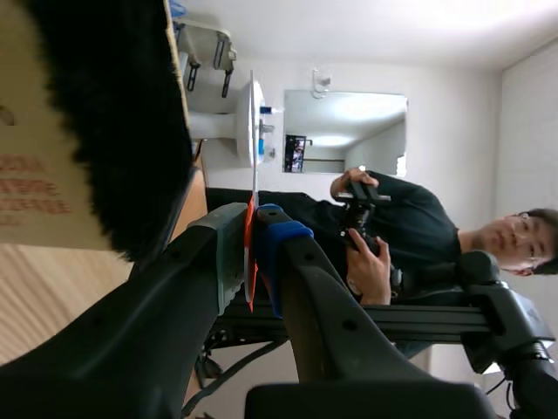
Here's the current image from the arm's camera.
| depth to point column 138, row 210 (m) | 0.13 |
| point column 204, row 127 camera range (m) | 2.34 |
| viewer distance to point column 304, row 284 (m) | 0.08 |
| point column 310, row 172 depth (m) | 2.65 |
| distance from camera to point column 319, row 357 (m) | 0.06 |
